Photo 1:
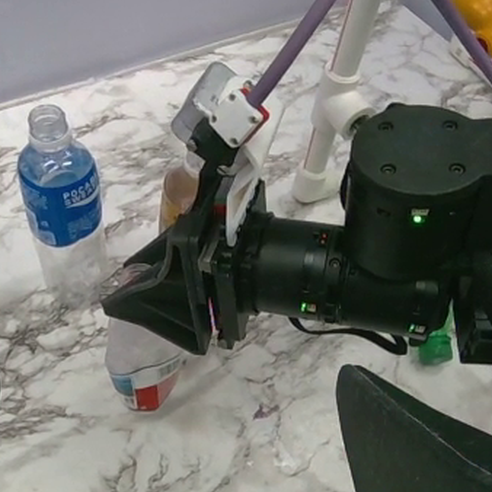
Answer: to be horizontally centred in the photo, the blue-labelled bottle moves right.
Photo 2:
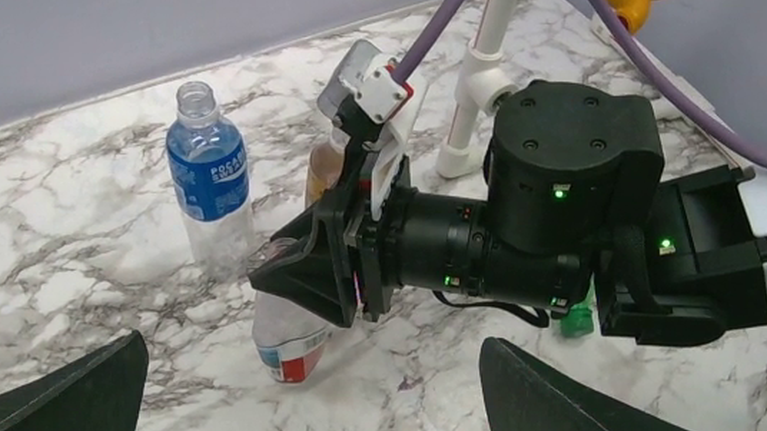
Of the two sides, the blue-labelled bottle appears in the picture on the left.
